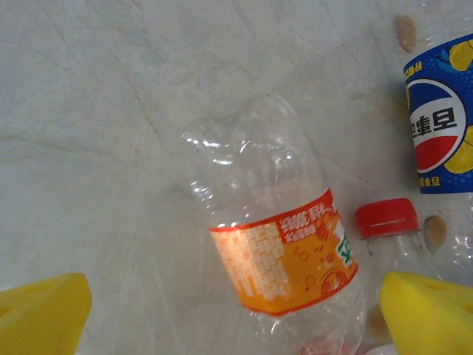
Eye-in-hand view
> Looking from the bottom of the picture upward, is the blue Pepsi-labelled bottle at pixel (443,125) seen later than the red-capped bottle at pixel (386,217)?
yes
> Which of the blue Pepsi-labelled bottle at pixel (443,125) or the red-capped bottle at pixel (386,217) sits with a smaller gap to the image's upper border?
the blue Pepsi-labelled bottle
